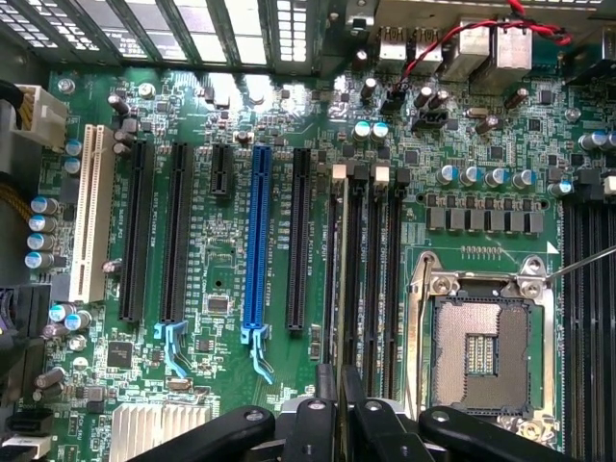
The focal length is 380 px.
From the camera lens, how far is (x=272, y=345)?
192mm

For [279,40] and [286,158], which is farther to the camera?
[286,158]

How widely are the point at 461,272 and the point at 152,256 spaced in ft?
0.521

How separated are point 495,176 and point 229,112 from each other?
14.2cm

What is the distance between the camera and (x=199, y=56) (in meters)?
0.192

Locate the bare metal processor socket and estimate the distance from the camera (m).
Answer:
(482,351), 0.192 m

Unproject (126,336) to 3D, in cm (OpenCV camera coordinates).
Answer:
(-9.1, 5.1, 19.0)

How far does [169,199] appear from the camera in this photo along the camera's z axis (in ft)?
0.627

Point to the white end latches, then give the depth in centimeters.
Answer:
(382, 173), 18.0 centimeters

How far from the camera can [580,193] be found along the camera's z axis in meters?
0.189

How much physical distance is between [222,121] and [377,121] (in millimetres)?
82

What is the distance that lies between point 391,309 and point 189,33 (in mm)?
164

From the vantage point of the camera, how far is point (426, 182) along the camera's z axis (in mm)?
200

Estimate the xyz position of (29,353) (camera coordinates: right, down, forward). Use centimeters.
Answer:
(-13.1, 5.6, 17.6)

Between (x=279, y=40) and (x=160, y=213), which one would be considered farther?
(x=160, y=213)

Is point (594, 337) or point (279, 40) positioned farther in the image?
point (594, 337)

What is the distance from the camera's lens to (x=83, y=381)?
18.7 centimetres

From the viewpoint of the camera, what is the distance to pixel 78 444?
0.607 ft

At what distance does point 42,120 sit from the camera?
177 millimetres
